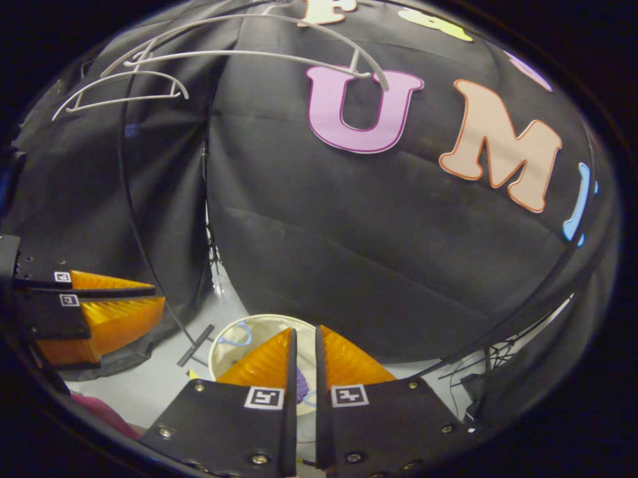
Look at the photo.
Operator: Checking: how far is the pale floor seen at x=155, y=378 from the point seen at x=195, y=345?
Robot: 13.4 inches
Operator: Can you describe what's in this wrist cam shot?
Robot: A fisheye view of orange and black gripper fingers above a round cream container on a pale floor, with another similar gripper at left, light-coloured hangers up top, and black fabric behind decorated with colourful letters.
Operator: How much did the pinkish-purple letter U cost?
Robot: Can't tell the price from a photo.
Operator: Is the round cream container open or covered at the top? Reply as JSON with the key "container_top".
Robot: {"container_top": "open"}
